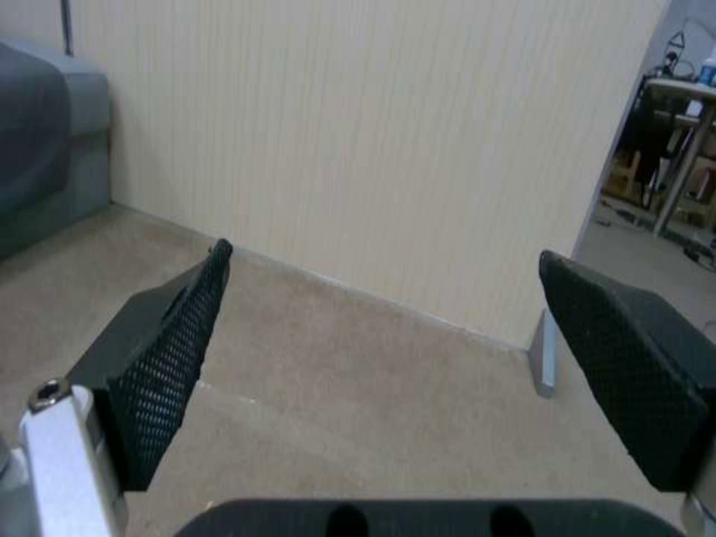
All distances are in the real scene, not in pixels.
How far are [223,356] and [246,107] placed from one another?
47.7 cm

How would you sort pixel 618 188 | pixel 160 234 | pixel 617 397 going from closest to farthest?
pixel 617 397, pixel 160 234, pixel 618 188

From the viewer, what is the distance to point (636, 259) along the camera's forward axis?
2026 mm

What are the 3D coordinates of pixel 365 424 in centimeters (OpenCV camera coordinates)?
(0.9, 21.4, 67.4)

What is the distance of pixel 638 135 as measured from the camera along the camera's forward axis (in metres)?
3.674

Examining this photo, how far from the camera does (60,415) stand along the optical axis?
0.064m

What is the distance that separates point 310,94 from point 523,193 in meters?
0.541

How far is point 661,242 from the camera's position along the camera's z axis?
8.294 ft

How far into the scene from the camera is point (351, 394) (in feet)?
2.374

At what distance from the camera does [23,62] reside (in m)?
0.754

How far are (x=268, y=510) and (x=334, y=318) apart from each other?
0.862 m

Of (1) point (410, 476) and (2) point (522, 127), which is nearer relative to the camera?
(1) point (410, 476)

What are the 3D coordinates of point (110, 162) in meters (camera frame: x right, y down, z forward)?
(-0.698, -0.223, 1.016)

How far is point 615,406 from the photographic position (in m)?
0.089

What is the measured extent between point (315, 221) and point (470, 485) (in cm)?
59.9

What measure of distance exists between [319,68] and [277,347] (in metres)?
0.495

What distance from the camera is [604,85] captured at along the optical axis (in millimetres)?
784

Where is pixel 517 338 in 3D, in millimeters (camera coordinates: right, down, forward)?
(422, 138, 981)

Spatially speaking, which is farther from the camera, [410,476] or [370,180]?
[370,180]

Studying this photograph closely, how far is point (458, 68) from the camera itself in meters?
0.821

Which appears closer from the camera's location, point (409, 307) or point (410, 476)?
point (410, 476)

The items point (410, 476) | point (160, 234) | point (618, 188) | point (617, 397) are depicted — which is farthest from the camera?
point (618, 188)

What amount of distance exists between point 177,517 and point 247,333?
33.8 cm
